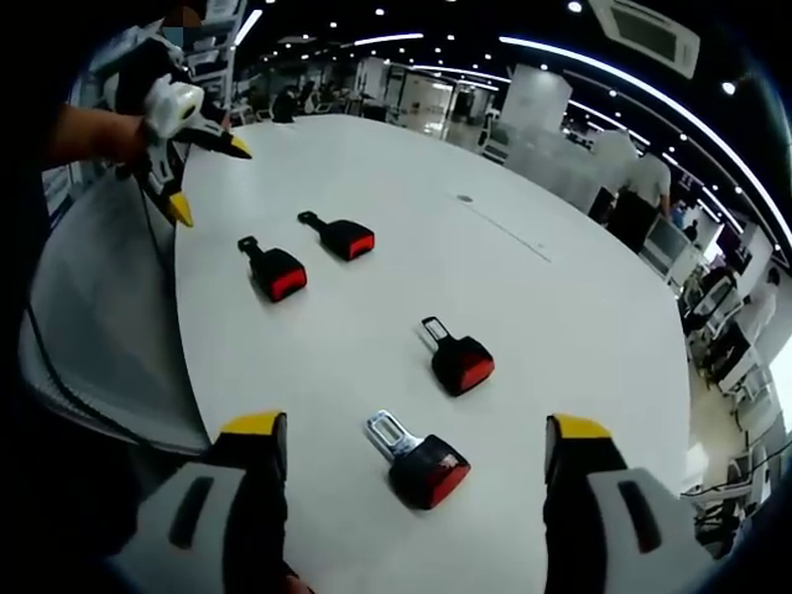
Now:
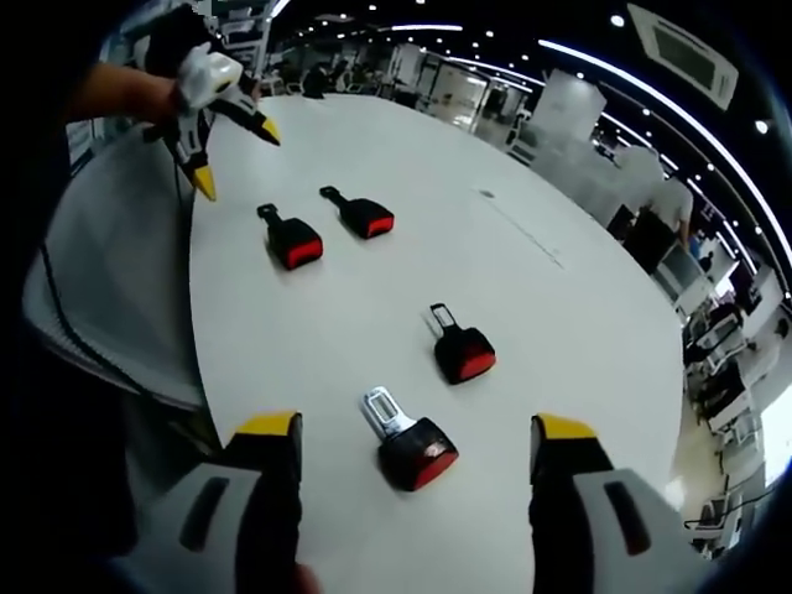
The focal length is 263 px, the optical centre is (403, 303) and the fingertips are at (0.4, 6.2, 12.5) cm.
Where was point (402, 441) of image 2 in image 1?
[412, 460]
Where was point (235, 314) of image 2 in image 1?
[227, 352]
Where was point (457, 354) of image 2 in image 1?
[455, 365]
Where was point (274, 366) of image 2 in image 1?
[272, 401]
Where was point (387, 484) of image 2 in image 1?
[403, 504]
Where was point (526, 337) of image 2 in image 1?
[522, 338]
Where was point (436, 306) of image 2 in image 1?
[427, 320]
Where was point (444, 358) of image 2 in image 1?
[442, 371]
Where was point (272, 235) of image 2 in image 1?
[255, 268]
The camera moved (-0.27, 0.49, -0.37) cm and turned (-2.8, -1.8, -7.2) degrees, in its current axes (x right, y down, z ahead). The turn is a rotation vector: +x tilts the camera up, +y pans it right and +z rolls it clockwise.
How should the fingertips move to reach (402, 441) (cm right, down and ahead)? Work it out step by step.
Match in image 1: (412, 460)
Lens distortion: too large to triangulate
Depth ≈ 17.5 cm
Right of the camera ≈ -0.1 cm
Down from the camera ≈ 10.2 cm
Offset = (right, down, depth) − fingertips = (-0.1, 10.2, 17.5) − (0.4, 6.2, 12.5) = (-0.5, 4.0, 5.0) cm
Between the fingers? no
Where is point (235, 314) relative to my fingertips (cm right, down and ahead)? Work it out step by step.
Match in image 1: (227, 352)
Lens distortion: too large to triangulate
Depth ≈ 22.5 cm
Right of the camera ≈ -16.9 cm
Down from the camera ≈ 1.2 cm
Offset = (right, down, depth) − fingertips = (-16.9, 1.2, 22.5) − (0.4, 6.2, 12.5) = (-17.3, -5.0, 10.0) cm
Between the fingers? no
